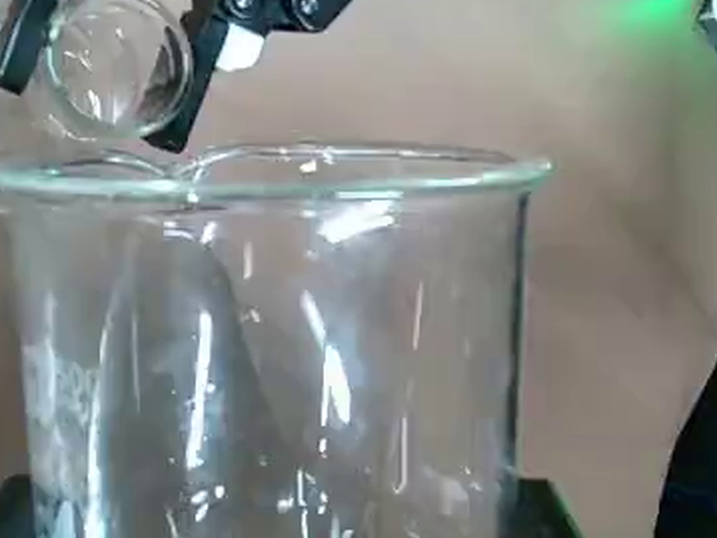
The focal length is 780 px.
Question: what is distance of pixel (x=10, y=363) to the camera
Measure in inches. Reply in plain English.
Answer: Looking through the camera, pixel (x=10, y=363) is about 13.6 inches away.

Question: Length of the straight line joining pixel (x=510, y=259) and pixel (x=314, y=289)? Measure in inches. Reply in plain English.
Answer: Going straight from pixel (x=510, y=259) to pixel (x=314, y=289) covers 2.6 inches.

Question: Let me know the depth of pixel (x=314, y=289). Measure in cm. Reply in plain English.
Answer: The distance between the lens and pixel (x=314, y=289) is 16.8 centimetres.

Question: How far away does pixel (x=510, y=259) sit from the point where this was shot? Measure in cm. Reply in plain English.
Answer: Along the camera's viewing axis, pixel (x=510, y=259) is 21.1 centimetres out.

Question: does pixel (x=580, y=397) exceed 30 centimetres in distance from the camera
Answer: yes

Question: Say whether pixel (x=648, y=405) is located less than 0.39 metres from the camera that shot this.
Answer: no

